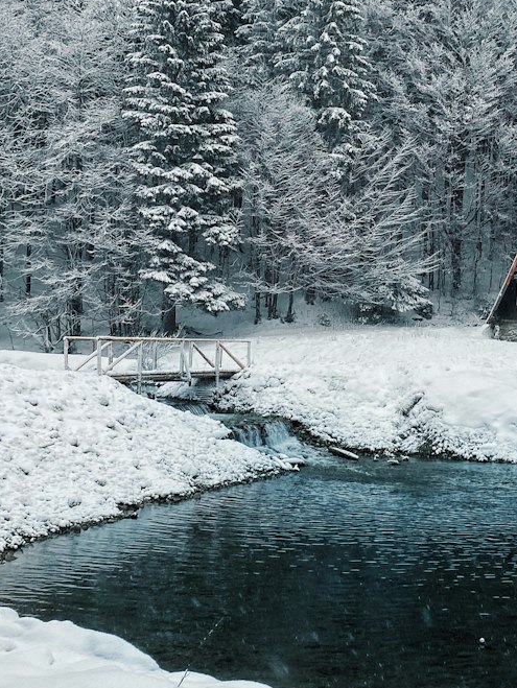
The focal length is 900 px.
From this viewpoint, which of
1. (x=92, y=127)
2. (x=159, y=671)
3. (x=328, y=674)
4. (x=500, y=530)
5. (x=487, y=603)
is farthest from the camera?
(x=92, y=127)

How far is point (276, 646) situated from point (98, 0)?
3286 centimetres

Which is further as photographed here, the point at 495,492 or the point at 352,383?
the point at 352,383

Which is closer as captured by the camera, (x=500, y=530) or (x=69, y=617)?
(x=69, y=617)

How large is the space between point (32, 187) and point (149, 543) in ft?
69.5

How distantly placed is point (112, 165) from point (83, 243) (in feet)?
10.9

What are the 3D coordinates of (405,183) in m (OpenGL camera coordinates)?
(7.15, 7.79, -42.91)

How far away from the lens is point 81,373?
2345cm

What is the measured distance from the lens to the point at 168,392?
2656cm

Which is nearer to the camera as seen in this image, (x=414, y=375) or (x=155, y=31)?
(x=414, y=375)

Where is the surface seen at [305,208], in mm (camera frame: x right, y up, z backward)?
(1975, 5725, -37727)

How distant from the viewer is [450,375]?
25.6 meters

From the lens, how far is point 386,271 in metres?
38.3

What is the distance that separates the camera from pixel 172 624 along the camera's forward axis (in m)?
12.3

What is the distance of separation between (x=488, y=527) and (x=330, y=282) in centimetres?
2261

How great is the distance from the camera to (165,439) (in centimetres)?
2123

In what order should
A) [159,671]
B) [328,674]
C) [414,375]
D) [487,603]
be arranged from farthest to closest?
[414,375], [487,603], [328,674], [159,671]

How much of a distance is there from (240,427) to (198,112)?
16.9 meters

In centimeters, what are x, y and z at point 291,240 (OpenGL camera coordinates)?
(138, 426, -3705)

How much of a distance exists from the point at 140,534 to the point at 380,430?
9.53 metres

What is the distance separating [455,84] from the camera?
134 ft

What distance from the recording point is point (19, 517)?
1636 cm

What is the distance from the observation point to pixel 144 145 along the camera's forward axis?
34721mm
